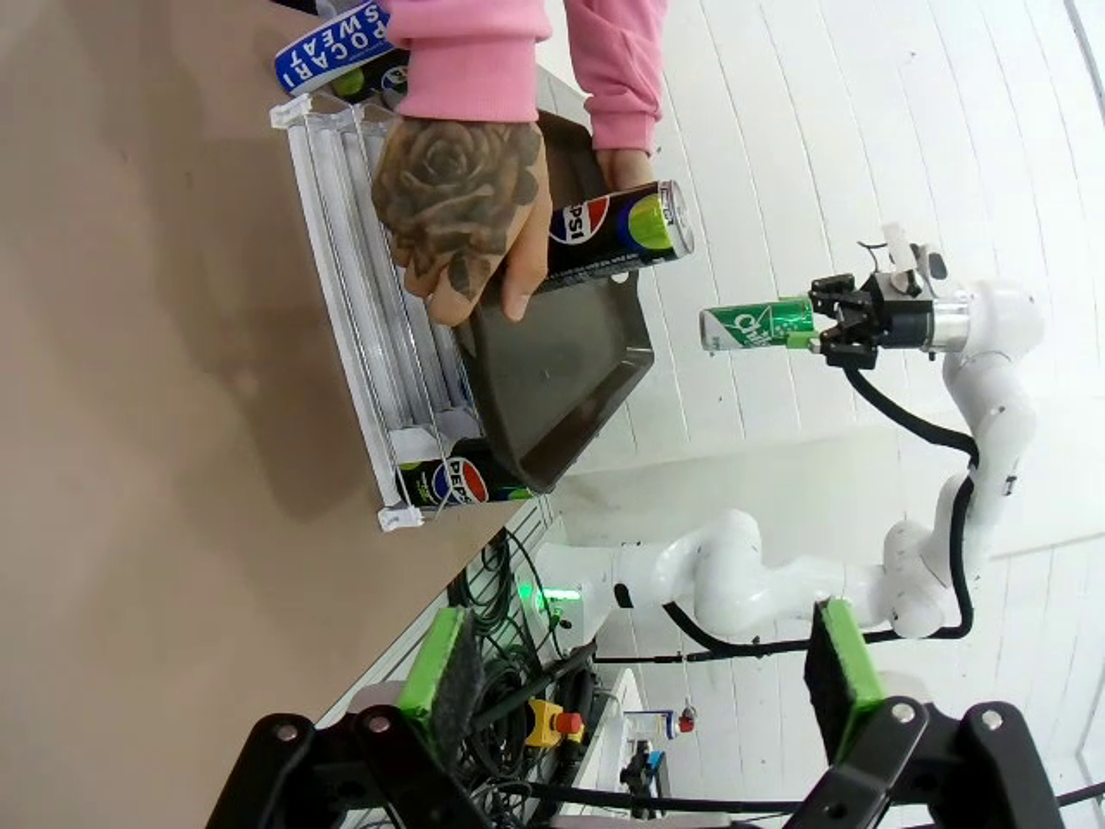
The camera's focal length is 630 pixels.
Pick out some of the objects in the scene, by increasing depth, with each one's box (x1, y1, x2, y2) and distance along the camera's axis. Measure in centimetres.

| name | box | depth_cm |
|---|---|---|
| blue white can | [275, 0, 395, 95] | 42.7 |
| white wire rack | [271, 93, 482, 530] | 57.6 |
| blue white can | [623, 706, 696, 743] | 118.4 |

